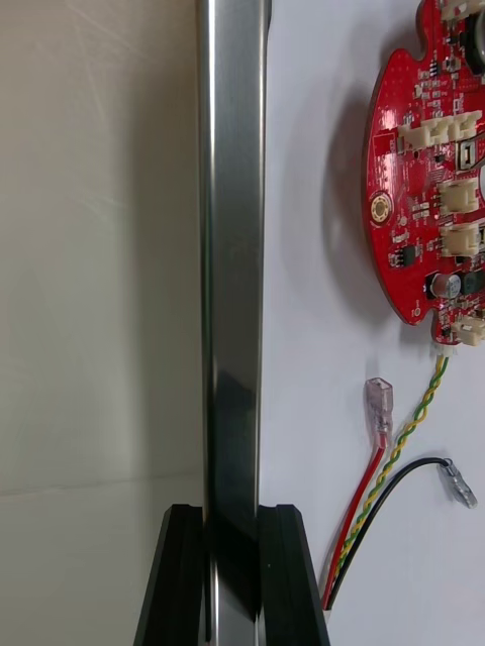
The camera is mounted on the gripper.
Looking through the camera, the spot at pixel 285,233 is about 129 millimeters away.
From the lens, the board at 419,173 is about 122 millimeters away.
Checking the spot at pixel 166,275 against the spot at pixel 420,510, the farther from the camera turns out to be the spot at pixel 420,510.
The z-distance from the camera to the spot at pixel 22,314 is 117 millimeters.
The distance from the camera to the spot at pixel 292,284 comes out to 134 millimeters.
